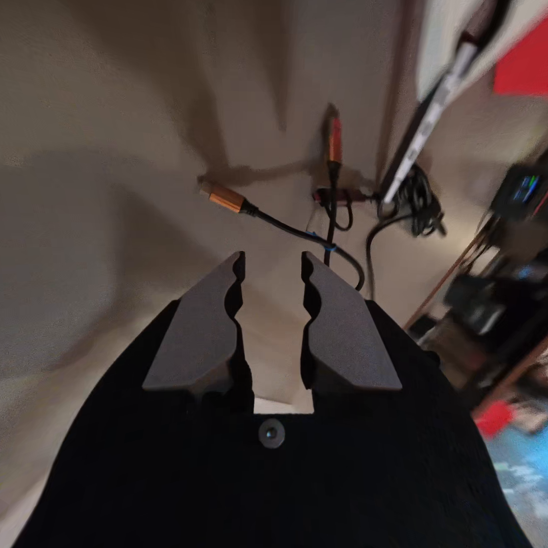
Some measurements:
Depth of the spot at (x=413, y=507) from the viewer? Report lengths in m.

Its depth is about 0.040m.

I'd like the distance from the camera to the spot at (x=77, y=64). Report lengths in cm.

10.0cm from the camera.

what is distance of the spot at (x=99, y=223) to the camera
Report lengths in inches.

That's 5.1in.

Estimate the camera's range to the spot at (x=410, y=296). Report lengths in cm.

I'd say 40.1cm.

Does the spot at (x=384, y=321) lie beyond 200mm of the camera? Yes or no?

no

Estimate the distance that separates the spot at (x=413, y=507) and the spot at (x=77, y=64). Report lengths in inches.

About 7.1in, straight-line.

